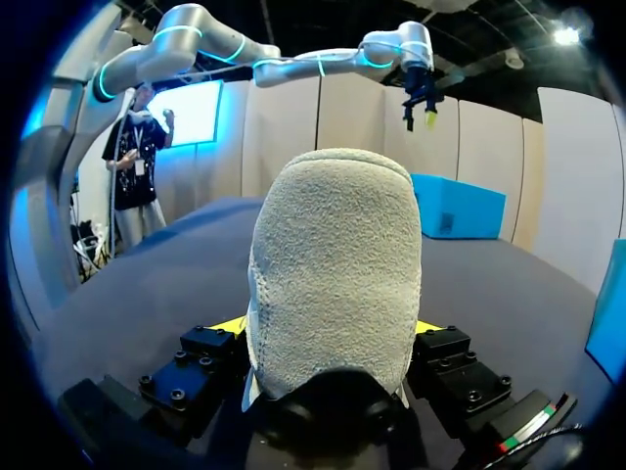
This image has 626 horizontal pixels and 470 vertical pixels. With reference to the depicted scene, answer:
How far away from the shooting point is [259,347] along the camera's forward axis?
7.1 centimetres

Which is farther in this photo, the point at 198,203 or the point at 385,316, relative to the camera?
the point at 198,203

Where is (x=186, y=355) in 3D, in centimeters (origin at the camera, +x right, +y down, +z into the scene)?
(-6.0, 4.9, 6.3)

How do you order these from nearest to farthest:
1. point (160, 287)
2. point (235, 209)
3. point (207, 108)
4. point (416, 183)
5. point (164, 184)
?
point (160, 287) < point (416, 183) < point (235, 209) < point (207, 108) < point (164, 184)

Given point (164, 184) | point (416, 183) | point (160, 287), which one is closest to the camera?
point (160, 287)

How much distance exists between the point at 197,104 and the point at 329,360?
7.317 feet

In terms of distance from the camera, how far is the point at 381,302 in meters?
0.069

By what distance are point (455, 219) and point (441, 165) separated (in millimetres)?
1681

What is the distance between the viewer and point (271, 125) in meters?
1.589

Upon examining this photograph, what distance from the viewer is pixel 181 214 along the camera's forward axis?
1708 mm

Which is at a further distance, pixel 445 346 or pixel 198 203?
pixel 198 203

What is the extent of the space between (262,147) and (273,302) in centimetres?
191.5

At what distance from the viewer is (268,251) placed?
2.95 inches

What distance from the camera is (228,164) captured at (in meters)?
1.742

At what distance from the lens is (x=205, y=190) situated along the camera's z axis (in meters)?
1.732

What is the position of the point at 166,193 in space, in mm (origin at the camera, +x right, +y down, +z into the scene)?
(-1618, -482, 1586)

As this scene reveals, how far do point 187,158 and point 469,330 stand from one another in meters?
2.238

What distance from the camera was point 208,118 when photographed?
144.7 cm

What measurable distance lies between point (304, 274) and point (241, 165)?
2.060m

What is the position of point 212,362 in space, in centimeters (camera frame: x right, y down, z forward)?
(-4.6, 4.9, 6.3)

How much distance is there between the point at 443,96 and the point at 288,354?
0.640 m

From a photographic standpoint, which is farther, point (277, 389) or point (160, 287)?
point (160, 287)

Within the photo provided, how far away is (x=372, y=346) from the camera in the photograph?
0.066m
